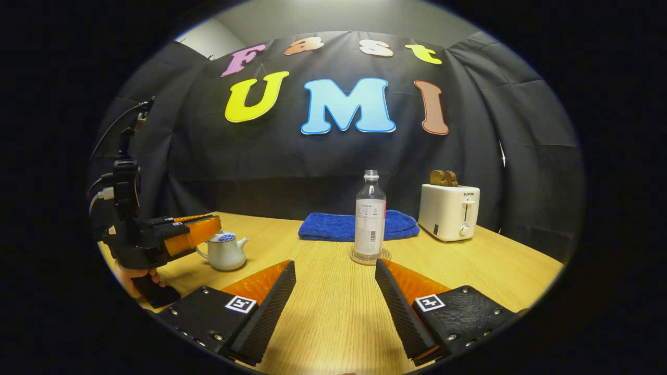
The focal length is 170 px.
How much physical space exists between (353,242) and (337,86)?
685 millimetres

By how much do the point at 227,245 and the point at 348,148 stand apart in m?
0.518

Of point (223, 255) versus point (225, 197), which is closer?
point (223, 255)

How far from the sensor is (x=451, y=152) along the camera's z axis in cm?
56.5

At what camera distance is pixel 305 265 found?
11.53 inches

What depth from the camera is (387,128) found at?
57.1 cm

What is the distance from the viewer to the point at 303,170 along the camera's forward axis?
0.603 m

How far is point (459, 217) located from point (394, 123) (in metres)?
0.458

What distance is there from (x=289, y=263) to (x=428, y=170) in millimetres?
632

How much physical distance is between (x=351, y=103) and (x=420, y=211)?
0.544m

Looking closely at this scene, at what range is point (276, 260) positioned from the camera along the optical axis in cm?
30.5

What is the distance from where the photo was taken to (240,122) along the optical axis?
0.596 metres

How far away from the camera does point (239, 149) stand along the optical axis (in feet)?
2.006

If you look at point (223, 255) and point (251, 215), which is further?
point (251, 215)

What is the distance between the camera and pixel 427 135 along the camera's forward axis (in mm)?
566

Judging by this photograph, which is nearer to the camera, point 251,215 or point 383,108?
point 383,108

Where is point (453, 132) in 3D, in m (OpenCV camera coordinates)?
(0.541, -0.309, 0.556)

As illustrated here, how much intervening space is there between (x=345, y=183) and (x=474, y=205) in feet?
1.454

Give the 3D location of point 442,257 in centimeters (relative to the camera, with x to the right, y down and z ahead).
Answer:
(24.0, 16.6, 28.3)

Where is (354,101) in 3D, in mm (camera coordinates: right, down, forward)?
(81, -414, 571)

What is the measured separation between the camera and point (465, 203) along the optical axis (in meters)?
0.319
